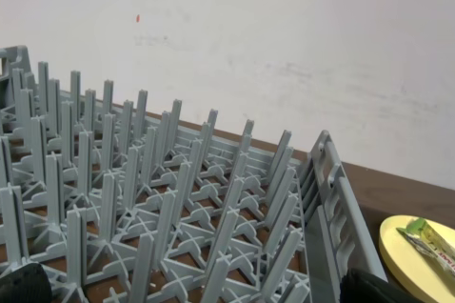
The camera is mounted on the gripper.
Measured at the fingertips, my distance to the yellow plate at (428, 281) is 38.8 centimeters.
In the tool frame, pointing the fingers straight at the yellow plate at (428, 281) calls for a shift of 27.1 centimeters to the right and 19.9 centimeters down.
